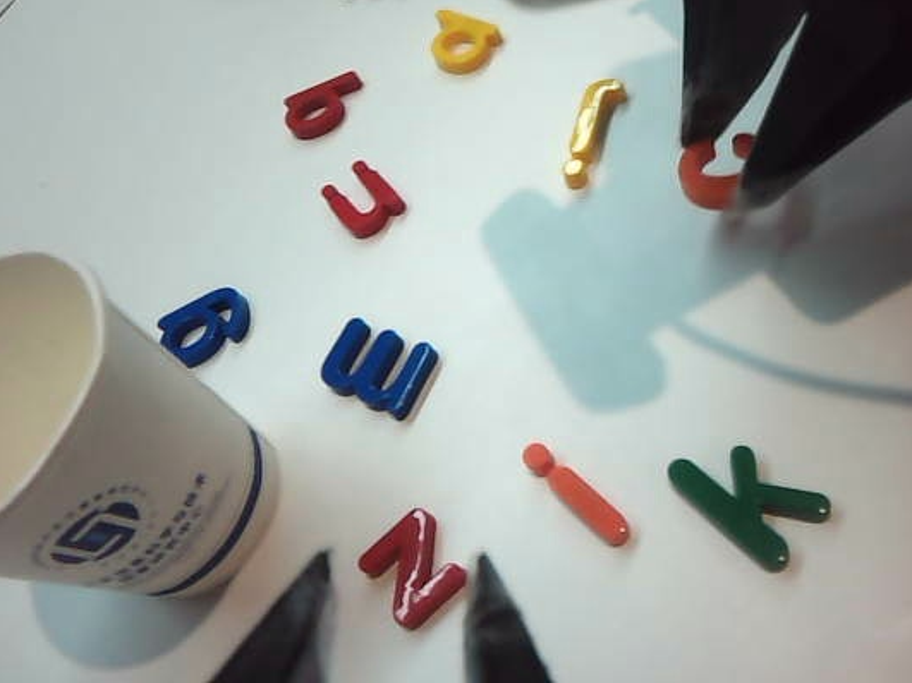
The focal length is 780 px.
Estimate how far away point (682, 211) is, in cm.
22.7
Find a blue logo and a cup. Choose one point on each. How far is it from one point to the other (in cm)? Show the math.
Blue logo: at (102, 532), depth ≈ 16.8 cm
Cup: at (78, 460), depth ≈ 15.4 cm
Difference in the image plane ≈ 1.9 cm
Depth difference = 16.8 - 15.4 = 1.4 cm
Distance = sqrt(difference in the image plane^2 + depth difference^2) = sqrt(1.9^2 + 1.4^2) = 2.4 cm
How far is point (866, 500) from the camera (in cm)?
17.3
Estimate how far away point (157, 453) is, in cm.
17.4
